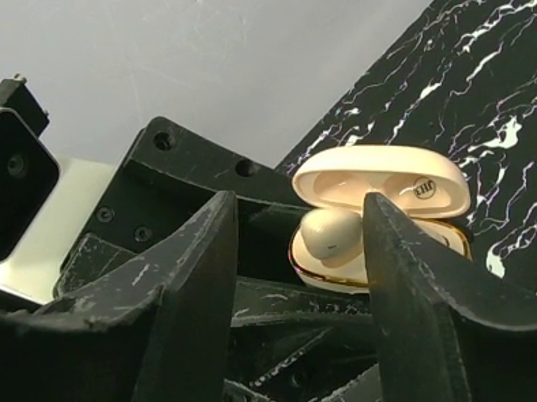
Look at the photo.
Give me the side offset to the lid at x=416, y=177, measured from the fingertips. Reply in plain English.
=> The left/right gap between the gripper fingers and the lid at x=416, y=177 measures 3.4 centimetres right.
Estimate the distance between the camera and the lid at x=416, y=177. Reply in plain English.
=> The distance from the camera to the lid at x=416, y=177 is 15.2 centimetres.
Is the gripper more to the left than the small white earbud at x=331, y=230 is? (Y/N)
=> Y
